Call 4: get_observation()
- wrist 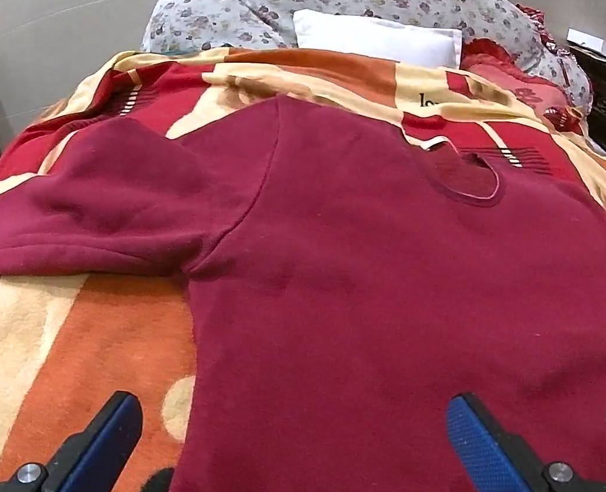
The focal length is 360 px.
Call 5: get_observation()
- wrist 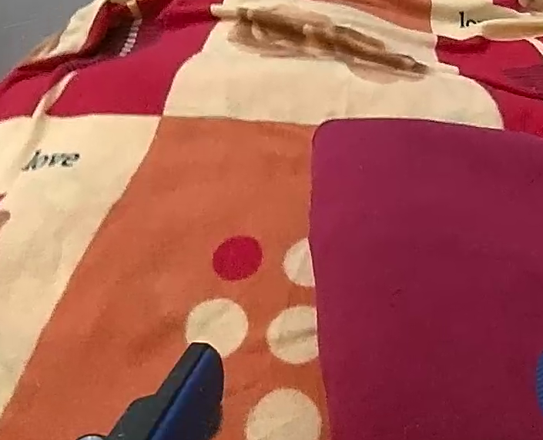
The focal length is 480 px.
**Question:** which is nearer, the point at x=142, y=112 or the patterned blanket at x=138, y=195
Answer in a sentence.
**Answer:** Of the point at x=142, y=112 and the patterned blanket at x=138, y=195, the camera is closer to the patterned blanket at x=138, y=195.

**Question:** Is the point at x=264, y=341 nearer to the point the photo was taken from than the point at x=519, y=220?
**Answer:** No.

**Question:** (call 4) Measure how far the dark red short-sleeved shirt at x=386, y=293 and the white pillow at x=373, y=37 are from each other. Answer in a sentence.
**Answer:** Going straight from the dark red short-sleeved shirt at x=386, y=293 to the white pillow at x=373, y=37 covers 75.1 cm.

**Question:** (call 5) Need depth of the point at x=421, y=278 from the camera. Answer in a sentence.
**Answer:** From the lens, the point at x=421, y=278 is about 17.2 cm away.

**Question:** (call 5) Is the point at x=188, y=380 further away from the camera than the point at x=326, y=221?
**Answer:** No.

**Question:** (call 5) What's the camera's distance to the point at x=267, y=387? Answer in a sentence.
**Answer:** The point at x=267, y=387 has a depth from the camera of 20.8 cm.

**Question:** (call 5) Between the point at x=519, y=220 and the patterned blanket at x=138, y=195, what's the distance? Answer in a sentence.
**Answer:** distance from the point at x=519, y=220 to the patterned blanket at x=138, y=195 is roughly 22.7 cm

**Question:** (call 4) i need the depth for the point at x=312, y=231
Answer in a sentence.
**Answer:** The image puts the point at x=312, y=231 at a depth of 22.2 cm.

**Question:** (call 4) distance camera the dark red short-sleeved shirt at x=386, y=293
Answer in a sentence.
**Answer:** The dark red short-sleeved shirt at x=386, y=293 is at a depth of 19.8 cm.

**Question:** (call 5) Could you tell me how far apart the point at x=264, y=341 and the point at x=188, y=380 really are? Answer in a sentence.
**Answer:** Going straight from the point at x=264, y=341 to the point at x=188, y=380 covers 12.9 cm.

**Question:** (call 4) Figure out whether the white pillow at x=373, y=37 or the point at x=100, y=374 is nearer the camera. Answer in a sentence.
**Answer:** Between the point at x=100, y=374 and the white pillow at x=373, y=37, the one closer to the camera is the point at x=100, y=374.

